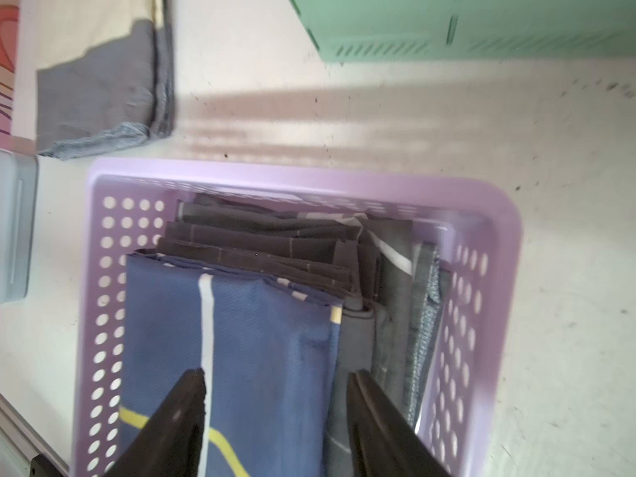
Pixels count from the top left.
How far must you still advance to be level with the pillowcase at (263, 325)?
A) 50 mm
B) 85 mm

A) 50 mm

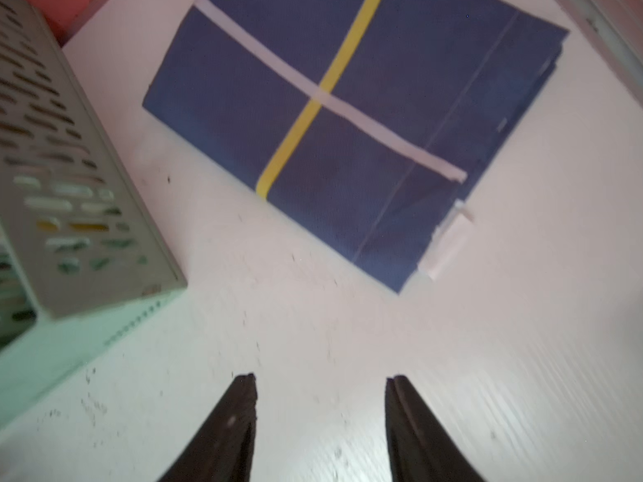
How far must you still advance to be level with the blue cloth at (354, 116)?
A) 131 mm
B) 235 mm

A) 131 mm

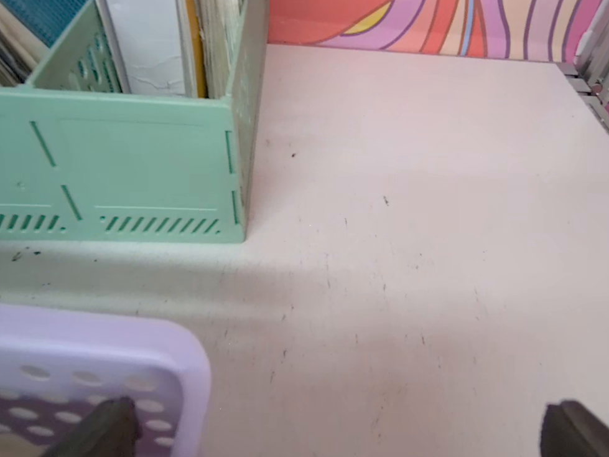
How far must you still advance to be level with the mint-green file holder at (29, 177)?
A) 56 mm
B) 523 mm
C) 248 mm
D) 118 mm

D) 118 mm

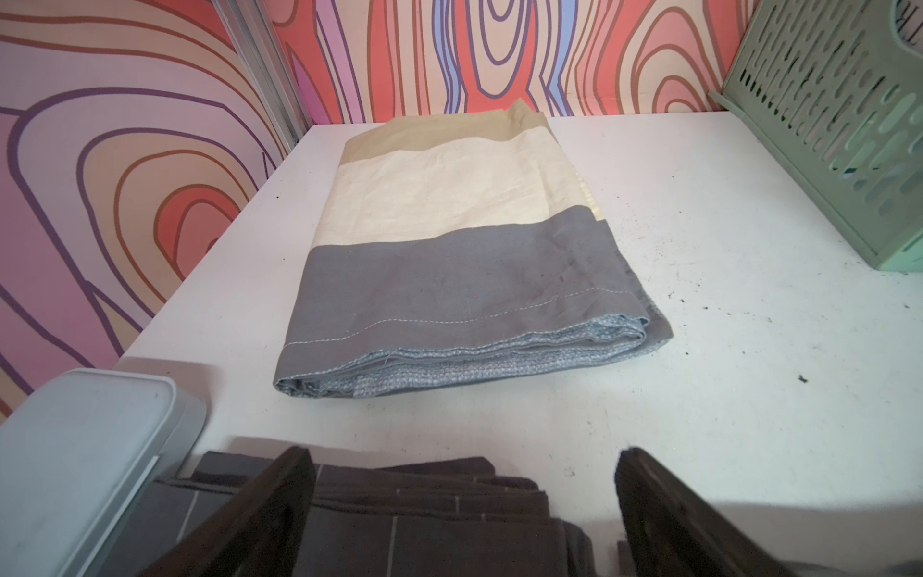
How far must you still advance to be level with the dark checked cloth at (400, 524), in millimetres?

15 mm

